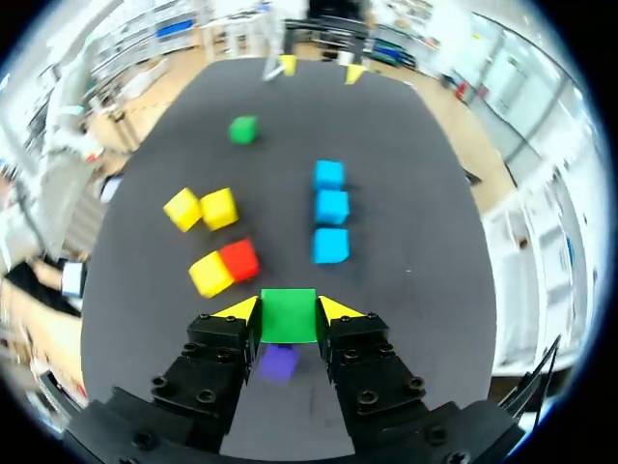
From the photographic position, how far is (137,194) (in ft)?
0.802

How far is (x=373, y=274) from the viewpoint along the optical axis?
0.710 ft

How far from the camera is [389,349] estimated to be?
0.071 m

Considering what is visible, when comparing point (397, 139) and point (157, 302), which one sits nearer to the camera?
point (157, 302)

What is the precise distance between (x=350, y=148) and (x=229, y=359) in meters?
0.315

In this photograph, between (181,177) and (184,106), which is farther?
(184,106)

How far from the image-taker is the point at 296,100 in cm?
36.0

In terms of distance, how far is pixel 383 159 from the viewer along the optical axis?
0.297 metres

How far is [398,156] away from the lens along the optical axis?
305 millimetres

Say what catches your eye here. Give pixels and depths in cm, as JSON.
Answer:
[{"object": "green cube", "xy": [288, 317], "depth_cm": 11.1}]

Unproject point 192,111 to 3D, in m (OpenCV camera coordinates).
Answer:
(-0.214, -0.235, 0.335)

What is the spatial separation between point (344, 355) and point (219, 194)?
7.90 inches

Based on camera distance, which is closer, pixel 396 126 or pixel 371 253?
pixel 371 253

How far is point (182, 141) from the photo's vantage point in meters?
0.294

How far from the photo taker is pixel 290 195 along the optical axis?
0.255 meters

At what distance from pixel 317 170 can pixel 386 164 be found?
126mm

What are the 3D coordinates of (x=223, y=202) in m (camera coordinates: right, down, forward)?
(-0.080, -0.025, 0.213)

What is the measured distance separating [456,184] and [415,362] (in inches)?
12.37
